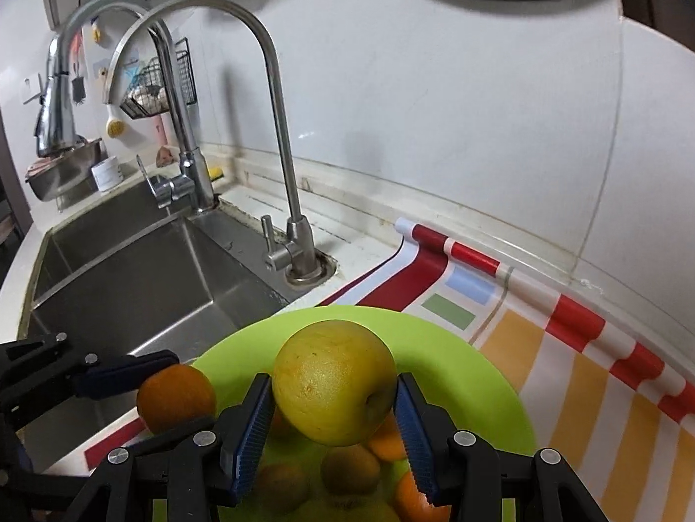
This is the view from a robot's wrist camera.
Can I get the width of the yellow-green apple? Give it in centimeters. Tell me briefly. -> Best guess: 5 cm.
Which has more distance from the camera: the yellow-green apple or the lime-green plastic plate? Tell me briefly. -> The lime-green plastic plate.
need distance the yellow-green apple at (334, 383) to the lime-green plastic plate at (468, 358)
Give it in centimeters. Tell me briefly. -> Estimated: 11 cm.
